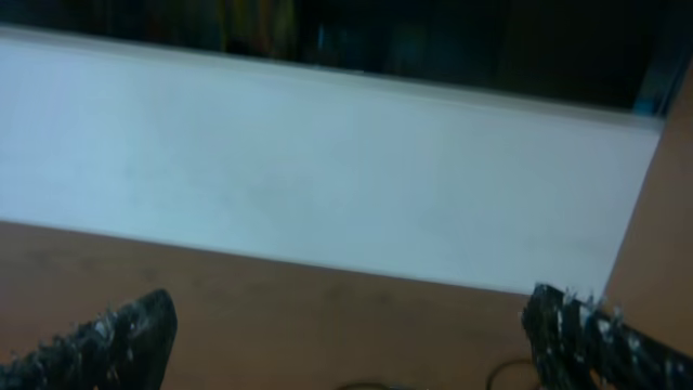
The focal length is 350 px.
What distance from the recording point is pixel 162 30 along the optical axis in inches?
24.64

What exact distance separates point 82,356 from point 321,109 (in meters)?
0.593

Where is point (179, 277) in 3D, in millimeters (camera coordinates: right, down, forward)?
(-291, 150, 621)

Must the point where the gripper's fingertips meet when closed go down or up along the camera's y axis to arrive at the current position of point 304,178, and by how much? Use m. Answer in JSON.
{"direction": "up", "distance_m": 0.064}

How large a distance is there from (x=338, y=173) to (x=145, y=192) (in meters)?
0.382

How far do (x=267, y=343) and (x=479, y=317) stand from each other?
1.231 feet

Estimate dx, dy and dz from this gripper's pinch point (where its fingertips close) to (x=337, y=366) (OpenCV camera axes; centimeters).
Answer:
(-0.8, 20.3, 38.6)

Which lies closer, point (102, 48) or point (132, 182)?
point (102, 48)

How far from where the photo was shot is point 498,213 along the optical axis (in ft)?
2.243

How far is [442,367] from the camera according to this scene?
1.656 ft

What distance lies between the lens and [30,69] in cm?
62.5

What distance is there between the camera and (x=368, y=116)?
63.5 centimetres

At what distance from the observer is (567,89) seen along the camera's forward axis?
64.5 cm

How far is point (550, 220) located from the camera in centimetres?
68.5

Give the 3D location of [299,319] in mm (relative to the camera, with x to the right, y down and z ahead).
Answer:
(-70, 201, 562)

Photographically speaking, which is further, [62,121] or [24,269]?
[62,121]

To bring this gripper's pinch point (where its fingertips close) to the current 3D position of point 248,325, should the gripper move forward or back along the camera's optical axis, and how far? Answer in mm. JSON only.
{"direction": "forward", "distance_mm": 439}

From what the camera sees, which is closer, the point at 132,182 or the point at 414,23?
the point at 414,23

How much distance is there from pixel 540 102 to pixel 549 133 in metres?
0.059

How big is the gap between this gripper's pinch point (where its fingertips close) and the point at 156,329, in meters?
0.049

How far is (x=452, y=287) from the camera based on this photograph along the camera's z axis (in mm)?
713

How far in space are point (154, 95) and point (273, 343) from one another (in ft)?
1.573

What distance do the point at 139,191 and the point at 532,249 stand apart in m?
0.792

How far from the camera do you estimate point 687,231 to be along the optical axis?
0.572m

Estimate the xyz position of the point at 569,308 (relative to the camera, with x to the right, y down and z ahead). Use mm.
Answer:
(49, 25, 75)
